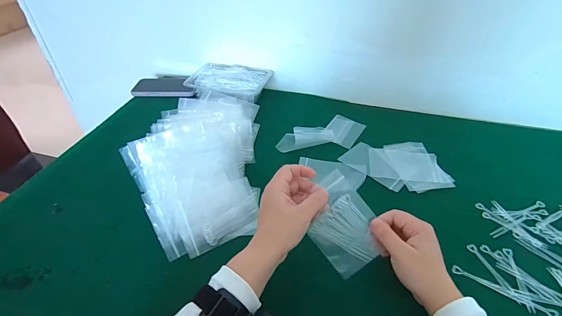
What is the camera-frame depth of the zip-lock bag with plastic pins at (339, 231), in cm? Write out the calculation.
Edges: (318, 183), (378, 256)
True size parallel to the image plane ≈ 11.9 cm
Size in pixels = √((378 − 318)² + (256 − 183)²) = 94 px
Focal length ≈ 310 px
Depth = focal length × true size ÷ size in pixels = 310 × 11.9 ÷ 94 = 39.2 cm
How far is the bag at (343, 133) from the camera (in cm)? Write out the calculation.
Edges: (327, 124), (358, 137)
True size parallel to the image plane ≈ 6.9 cm
Size in pixels = √((358 − 327)² + (137 − 124)²) = 34 px
Depth = focal length × true size ÷ size in pixels = 310 × 6.9 ÷ 34 = 62.9 cm
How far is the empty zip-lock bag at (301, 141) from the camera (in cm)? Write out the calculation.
Edges: (275, 146), (333, 132)
True size parallel to the image plane ≈ 11.9 cm
Size in pixels = √((333 − 275)² + (146 − 132)²) = 60 px
Depth = focal length × true size ÷ size in pixels = 310 × 11.9 ÷ 60 = 61.5 cm
